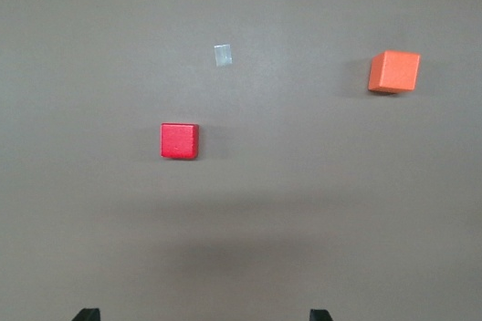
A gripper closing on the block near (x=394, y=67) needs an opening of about 6.2 centimetres.
